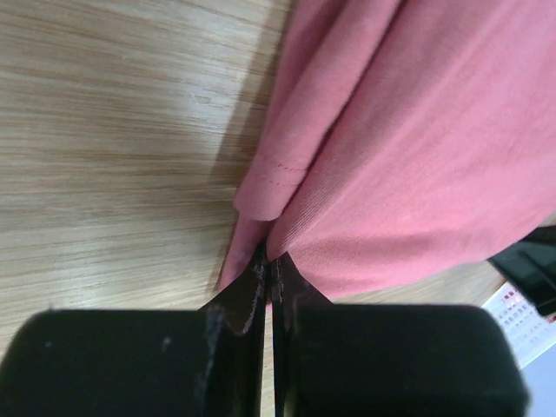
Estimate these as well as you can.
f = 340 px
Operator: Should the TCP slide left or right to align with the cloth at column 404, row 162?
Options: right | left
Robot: right
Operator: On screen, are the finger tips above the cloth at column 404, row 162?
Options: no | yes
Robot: no
